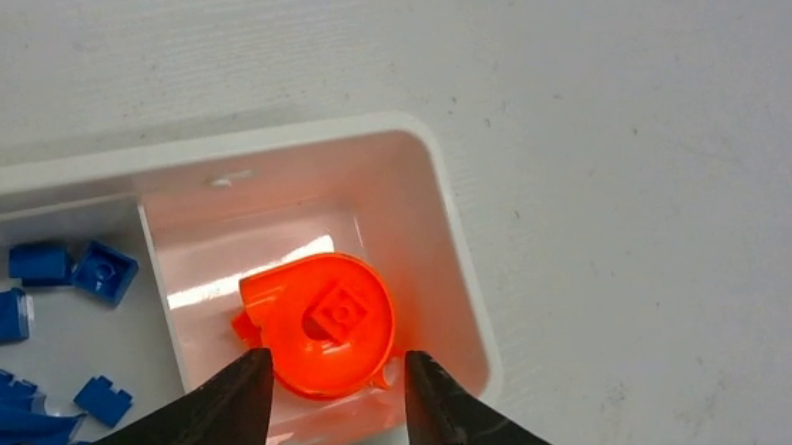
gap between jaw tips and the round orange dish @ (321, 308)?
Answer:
4.0 cm.
